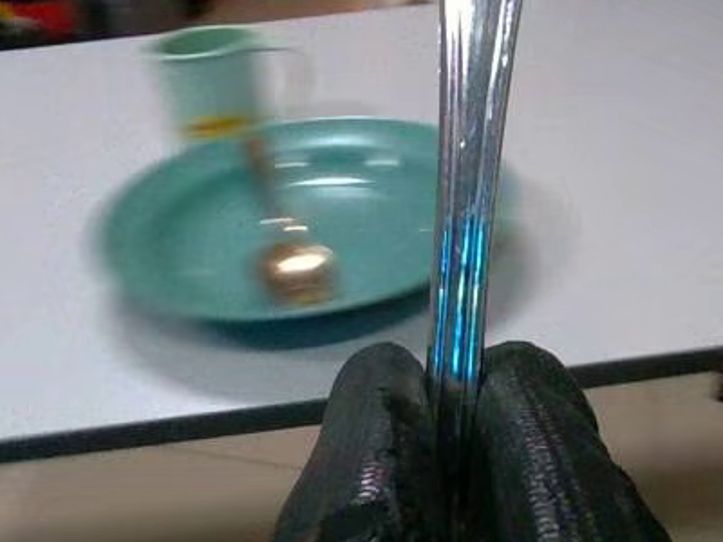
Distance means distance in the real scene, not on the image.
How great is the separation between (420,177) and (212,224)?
122 millimetres

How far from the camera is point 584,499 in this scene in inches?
2.51

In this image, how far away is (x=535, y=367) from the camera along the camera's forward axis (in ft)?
0.29

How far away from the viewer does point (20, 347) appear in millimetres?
353

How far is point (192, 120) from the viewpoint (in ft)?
1.65

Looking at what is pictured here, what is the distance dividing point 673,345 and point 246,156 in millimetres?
271

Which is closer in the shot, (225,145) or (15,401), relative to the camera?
(15,401)

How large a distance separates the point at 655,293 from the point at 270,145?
0.25 meters

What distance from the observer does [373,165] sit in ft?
1.48

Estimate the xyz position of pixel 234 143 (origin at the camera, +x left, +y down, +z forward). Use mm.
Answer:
(78, -78, 463)

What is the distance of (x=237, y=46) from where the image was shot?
0.49 m

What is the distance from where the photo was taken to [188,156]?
44.9 cm

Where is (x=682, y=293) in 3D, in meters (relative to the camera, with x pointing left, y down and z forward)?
(-0.151, 0.011, 0.339)

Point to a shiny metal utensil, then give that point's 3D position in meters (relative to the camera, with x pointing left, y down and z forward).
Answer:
[472,121], at (-0.013, -0.018, 0.087)

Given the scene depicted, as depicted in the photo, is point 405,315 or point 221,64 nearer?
point 405,315

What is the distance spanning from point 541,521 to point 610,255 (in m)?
0.33

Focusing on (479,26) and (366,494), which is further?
(479,26)

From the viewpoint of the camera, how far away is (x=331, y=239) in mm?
399
